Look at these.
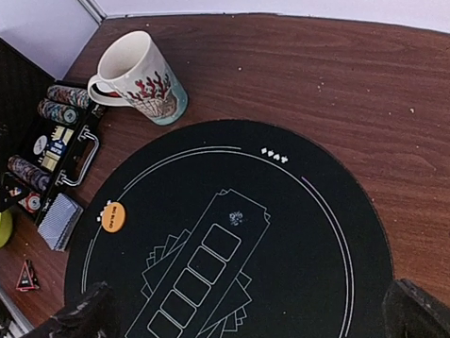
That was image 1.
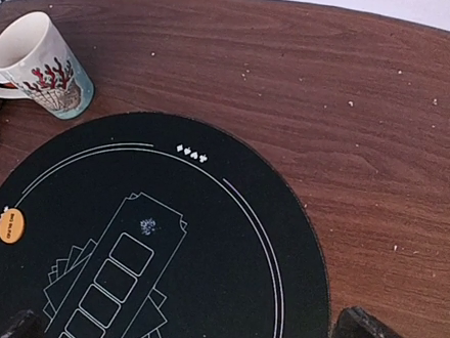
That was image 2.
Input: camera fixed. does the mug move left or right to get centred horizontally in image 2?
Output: right
